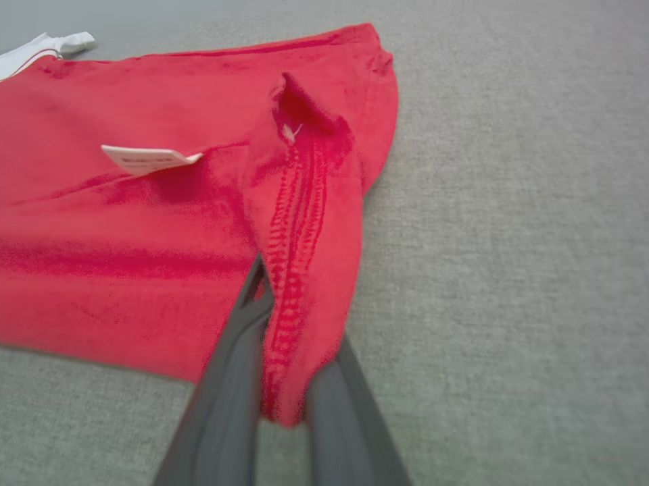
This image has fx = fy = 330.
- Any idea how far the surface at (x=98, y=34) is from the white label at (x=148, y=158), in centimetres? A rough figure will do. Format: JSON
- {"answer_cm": 29}
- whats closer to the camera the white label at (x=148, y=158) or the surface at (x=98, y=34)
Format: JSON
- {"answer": "white label at (x=148, y=158)"}
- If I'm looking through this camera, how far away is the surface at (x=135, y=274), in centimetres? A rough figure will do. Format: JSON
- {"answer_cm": 12}
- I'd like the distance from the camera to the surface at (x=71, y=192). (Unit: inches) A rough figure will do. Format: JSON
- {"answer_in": 6}
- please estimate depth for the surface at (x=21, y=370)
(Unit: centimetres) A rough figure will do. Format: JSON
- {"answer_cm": 11}
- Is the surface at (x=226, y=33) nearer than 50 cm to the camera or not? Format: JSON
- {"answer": true}
